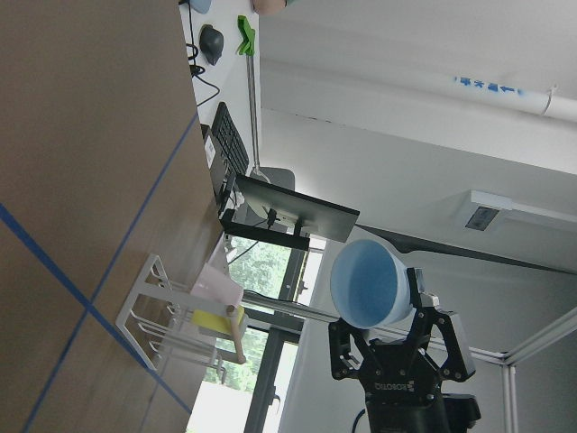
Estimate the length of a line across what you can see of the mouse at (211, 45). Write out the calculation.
Real span: about 9.3 cm
Edges: (211, 25), (211, 64)
Span in the image = 64 - 25 = 39 px
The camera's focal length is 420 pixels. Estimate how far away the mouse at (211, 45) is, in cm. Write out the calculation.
Depth = focal length * real span / span in the image = 420 * 9.3 / 39 = 100.2 cm
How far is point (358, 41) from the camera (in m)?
2.634
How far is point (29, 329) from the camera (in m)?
0.458
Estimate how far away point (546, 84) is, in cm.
256.9
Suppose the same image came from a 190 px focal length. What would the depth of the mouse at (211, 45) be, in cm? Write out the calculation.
Depth = focal length * real span / span in the image = 190 * 9.3 / 39 = 45.3 cm
